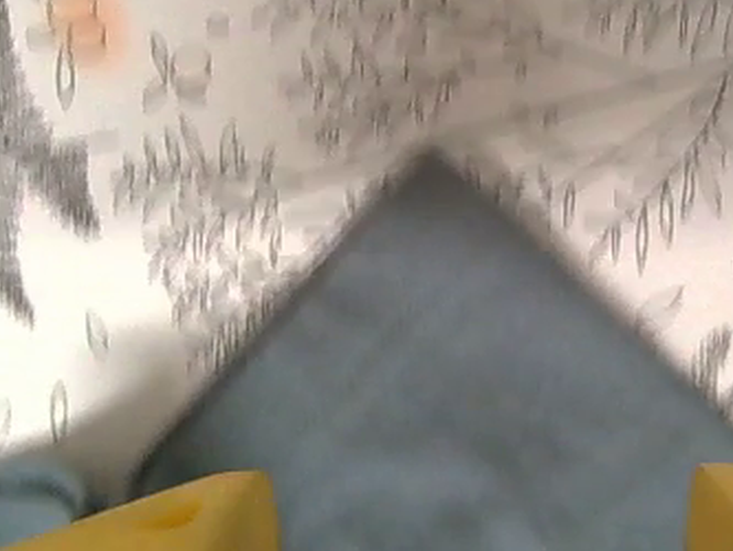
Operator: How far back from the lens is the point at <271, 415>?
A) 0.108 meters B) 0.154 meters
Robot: B
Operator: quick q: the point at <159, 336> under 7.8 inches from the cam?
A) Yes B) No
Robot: A
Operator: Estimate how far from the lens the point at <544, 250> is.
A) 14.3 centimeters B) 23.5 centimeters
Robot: A
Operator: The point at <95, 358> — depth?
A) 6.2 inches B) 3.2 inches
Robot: A
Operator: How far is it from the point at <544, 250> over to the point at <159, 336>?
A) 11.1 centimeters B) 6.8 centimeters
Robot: B
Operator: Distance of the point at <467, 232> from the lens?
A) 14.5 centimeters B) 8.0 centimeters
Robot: A
